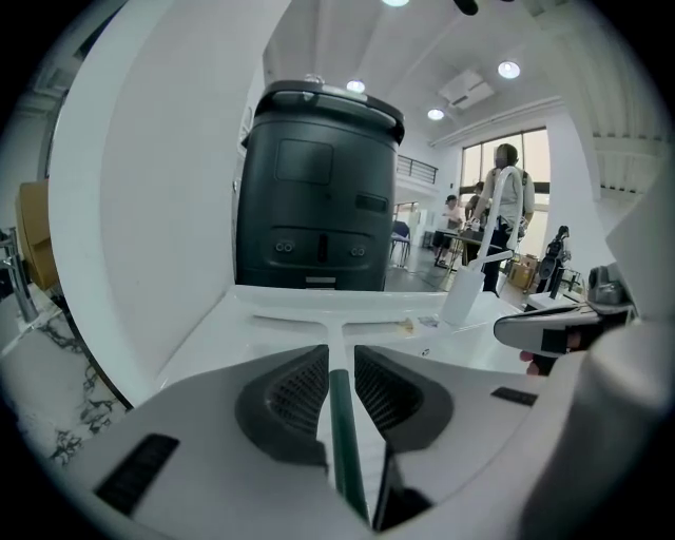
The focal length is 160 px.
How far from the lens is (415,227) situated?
5498mm

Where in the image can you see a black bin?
(316,190)

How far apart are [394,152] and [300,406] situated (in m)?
0.662

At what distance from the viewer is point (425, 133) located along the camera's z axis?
4434 millimetres

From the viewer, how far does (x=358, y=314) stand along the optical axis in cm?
27.0

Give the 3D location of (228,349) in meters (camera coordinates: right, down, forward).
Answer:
(-0.144, 0.105, 0.168)

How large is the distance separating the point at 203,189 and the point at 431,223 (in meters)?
6.366

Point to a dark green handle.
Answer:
(341, 422)

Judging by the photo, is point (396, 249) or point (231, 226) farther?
point (396, 249)

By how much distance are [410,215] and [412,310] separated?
20.539 ft

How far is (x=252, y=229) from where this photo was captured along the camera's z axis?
42.8 centimetres

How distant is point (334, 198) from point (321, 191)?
4.5 centimetres

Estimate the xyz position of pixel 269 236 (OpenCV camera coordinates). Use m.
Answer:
(-0.205, -0.093, 0.438)

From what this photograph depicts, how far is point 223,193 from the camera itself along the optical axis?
8.75 inches

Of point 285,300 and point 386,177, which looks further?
point 386,177

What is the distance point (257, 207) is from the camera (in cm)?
41.1

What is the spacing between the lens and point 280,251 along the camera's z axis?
0.454 meters

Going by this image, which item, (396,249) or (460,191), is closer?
(396,249)

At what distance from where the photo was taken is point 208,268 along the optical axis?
0.676ft
